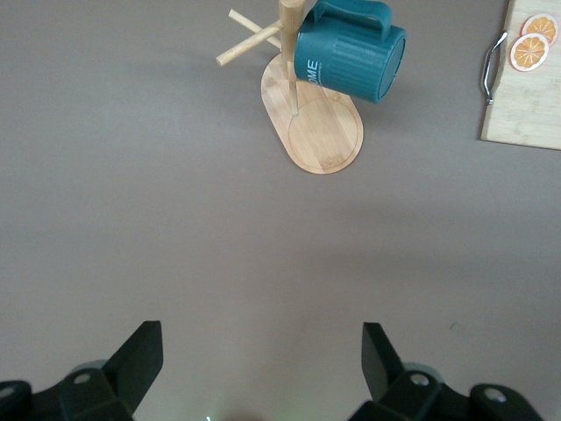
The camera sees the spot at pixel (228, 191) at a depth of 61.1 centimeters.
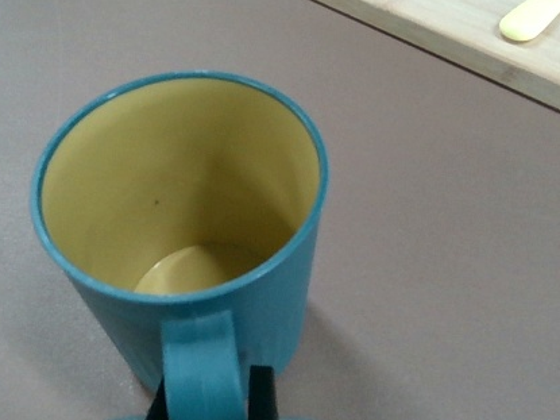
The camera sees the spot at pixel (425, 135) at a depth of 28.5 centimeters.
